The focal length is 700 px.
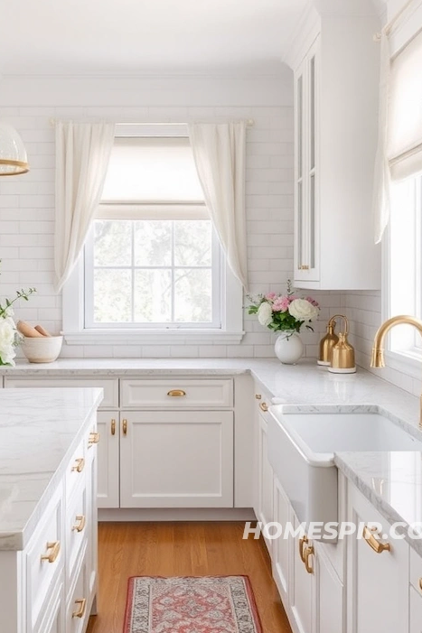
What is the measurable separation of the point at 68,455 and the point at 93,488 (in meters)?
0.98

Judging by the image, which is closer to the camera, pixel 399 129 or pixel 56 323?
pixel 399 129

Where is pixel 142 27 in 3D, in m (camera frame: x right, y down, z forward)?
(-0.36, -1.51, 3.69)

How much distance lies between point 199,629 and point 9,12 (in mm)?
2996

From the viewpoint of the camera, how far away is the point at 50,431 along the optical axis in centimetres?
215

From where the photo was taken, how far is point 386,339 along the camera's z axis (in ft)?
10.9

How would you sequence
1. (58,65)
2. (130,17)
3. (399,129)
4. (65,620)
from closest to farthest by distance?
(65,620) → (399,129) → (130,17) → (58,65)

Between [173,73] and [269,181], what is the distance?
91 centimetres

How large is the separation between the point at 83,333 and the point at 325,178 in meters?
1.88

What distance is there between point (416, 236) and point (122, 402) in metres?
1.83

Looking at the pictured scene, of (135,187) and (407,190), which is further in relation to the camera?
(135,187)

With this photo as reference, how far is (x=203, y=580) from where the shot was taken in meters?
3.32

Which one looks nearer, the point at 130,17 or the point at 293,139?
the point at 130,17

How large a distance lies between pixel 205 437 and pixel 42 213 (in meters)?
1.76

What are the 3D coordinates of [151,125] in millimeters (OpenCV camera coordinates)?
(-380, -1219, 4486)

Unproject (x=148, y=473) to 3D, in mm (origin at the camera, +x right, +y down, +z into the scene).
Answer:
(-358, 903, 4023)

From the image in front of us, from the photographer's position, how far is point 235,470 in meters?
4.06

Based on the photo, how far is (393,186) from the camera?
10.6ft

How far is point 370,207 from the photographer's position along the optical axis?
3485 millimetres

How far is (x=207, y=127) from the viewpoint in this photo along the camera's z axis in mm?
4442

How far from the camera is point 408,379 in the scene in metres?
3.05

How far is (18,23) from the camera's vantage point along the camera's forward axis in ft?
11.8

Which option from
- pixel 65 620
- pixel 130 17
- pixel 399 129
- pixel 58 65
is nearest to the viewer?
pixel 65 620
